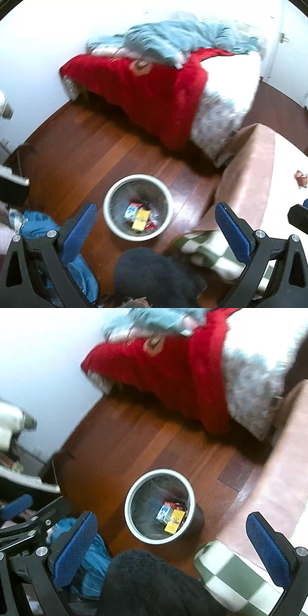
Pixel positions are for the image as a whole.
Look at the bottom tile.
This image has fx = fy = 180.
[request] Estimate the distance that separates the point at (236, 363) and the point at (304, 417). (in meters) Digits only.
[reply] 0.282
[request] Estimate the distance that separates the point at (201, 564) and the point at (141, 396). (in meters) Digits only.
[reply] 1.342
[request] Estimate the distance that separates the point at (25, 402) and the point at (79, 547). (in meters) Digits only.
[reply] 1.625
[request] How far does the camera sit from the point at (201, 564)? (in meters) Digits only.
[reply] 0.273
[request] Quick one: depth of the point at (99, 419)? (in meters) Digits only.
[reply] 1.553
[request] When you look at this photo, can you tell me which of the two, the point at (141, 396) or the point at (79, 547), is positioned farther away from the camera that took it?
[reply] point at (141, 396)
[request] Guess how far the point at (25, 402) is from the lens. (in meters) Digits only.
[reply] 1.176
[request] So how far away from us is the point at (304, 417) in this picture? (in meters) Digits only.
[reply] 0.280
